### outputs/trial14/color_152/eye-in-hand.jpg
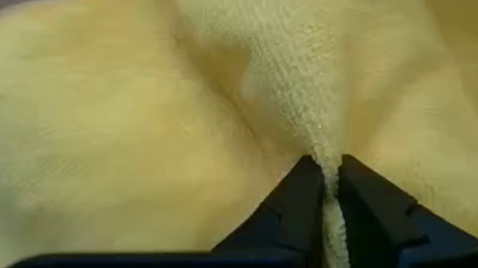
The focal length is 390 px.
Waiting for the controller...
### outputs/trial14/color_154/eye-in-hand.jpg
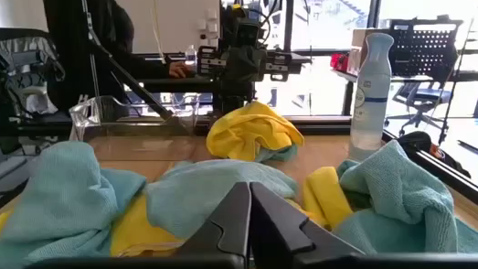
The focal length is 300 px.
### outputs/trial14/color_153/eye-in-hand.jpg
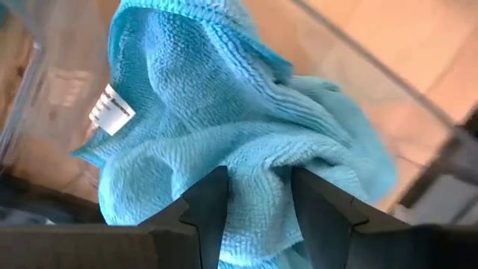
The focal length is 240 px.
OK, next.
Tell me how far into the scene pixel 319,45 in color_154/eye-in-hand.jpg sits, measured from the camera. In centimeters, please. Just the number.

346.3

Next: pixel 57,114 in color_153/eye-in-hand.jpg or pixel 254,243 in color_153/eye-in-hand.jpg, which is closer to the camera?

pixel 254,243 in color_153/eye-in-hand.jpg

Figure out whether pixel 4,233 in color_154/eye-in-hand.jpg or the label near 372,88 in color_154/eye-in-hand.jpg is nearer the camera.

pixel 4,233 in color_154/eye-in-hand.jpg

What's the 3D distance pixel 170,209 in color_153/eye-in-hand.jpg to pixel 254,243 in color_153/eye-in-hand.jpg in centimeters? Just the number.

4.2

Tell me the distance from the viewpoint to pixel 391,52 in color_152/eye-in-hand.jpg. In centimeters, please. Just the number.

11.5

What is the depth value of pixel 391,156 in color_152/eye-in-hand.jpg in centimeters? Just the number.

11.0

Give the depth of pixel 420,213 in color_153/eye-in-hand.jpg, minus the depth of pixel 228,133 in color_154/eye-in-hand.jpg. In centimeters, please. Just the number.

-35.8

